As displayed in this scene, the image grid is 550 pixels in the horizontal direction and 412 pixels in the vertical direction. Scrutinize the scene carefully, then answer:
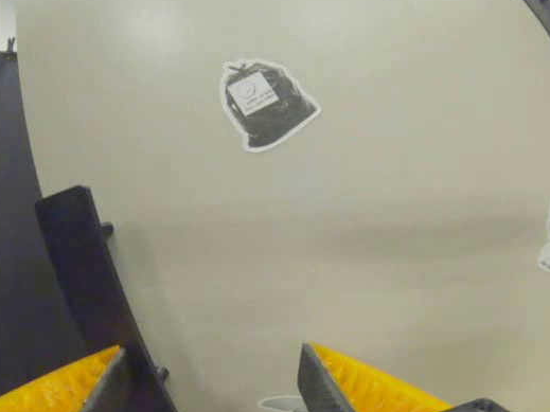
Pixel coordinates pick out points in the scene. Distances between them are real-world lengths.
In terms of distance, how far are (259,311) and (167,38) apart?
0.25 meters

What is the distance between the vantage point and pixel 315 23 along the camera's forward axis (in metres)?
0.21

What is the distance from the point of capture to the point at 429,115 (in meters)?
0.21

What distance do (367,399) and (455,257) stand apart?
0.498 feet

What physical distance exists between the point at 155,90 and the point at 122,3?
0.368 feet

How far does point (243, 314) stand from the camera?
247mm

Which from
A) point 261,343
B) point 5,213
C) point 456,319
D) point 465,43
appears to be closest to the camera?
point 465,43

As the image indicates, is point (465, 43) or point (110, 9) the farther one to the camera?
point (110, 9)

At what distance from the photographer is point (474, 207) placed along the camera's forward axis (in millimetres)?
208

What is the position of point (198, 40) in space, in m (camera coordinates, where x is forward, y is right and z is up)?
(0.225, -0.051, 0.142)

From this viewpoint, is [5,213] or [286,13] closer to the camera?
[286,13]

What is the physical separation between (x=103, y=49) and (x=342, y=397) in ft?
1.04

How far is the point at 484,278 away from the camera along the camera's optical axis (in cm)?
21.1

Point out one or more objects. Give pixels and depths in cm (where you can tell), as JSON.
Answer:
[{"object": "handle", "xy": [93, 297]}, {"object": "door", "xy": [375, 234], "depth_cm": 22.2}]

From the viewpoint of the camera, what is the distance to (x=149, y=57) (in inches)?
9.17

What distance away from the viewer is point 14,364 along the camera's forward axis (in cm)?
55.6

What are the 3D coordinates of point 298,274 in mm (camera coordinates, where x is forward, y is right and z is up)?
(236, 17, -54)

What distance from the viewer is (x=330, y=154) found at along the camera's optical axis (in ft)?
0.73
